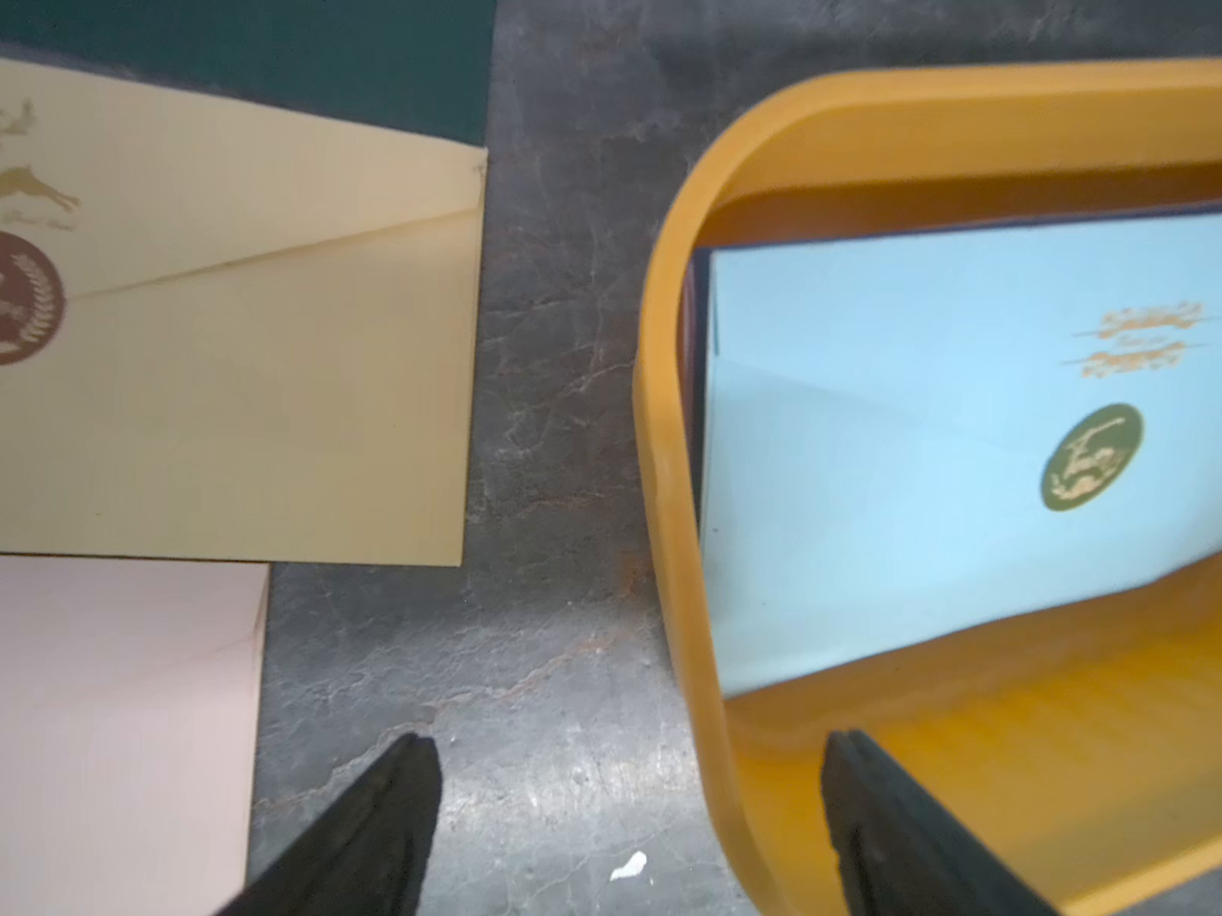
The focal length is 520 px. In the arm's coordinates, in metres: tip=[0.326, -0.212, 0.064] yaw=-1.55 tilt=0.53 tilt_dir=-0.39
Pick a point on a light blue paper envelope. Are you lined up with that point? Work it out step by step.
Light blue paper envelope: at (912, 364)
Going straight down, the gripper lands at: (585, 647)
Gap right in the picture ≈ 0.066 m
Gap up in the picture ≈ 0.070 m
Picture right, in the arm's axes = (cos(yaw), sin(yaw)) = (cos(-1.55), sin(-1.55)) = (0.021, -1.000)
Picture up, in the arm's axes = (-sin(yaw), cos(yaw)) = (1.000, 0.021)
Move = gap right × picture right + gap up × picture up = 0.066 × (0.021, -1.000) + 0.070 × (1.000, 0.021) = (0.071, -0.065) m
Goal = tip + move = (0.326, -0.212) + (0.071, -0.065) = (0.397, -0.277) m
Length of the move = √(0.071² + (-0.065)²) = 0.096 m
Lined up (within 0.02 m)? 0.096 ≥ 0.02, so no
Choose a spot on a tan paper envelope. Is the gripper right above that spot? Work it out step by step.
Tan paper envelope: at (186, 360)
Going straight down, the gripper lands at: (585, 647)
Gap right in the picture ≈ -0.100 m
Gap up in the picture ≈ 0.074 m
Picture right, in the arm's axes = (cos(yaw), sin(yaw)) = (cos(-1.55), sin(-1.55)) = (0.021, -1.000)
Picture up, in the arm's axes = (-sin(yaw), cos(yaw)) = (1.000, 0.021)
Move = gap right × picture right + gap up × picture up = -0.100 × (0.021, -1.000) + 0.074 × (1.000, 0.021) = (0.072, 0.102) m
Goal = tip + move = (0.326, -0.212) + (0.072, 0.102) = (0.398, -0.110) m
Length of the move = √(0.072² + 0.102²) = 0.125 m
Lined up (within 0.02 m)? 0.125 ≥ 0.02, so no
